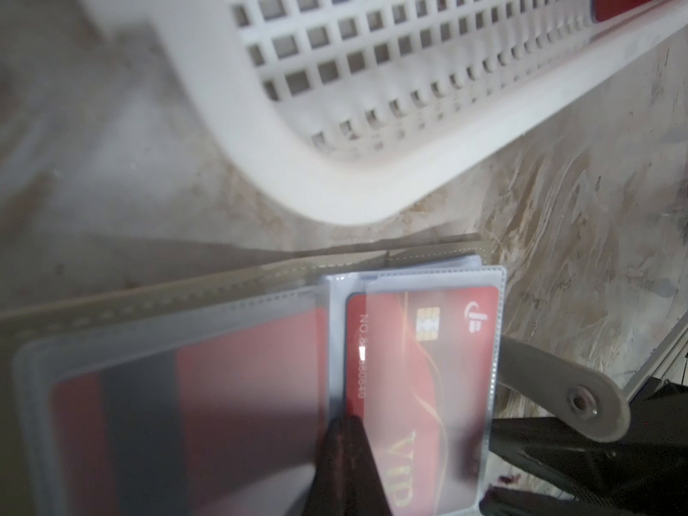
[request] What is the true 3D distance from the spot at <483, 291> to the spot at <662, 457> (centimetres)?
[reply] About 8.1 cm.
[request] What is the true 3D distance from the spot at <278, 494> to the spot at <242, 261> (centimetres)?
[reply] About 6.4 cm.
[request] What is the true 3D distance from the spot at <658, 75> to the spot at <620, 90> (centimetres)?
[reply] About 7.0 cm.
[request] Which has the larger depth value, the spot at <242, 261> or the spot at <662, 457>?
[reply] The spot at <662, 457>, it's more distant.
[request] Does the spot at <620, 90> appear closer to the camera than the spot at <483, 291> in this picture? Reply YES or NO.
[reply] NO.
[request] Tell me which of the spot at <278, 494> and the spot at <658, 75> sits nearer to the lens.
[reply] The spot at <278, 494>, by the look of it.
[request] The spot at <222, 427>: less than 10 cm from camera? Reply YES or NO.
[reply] YES.
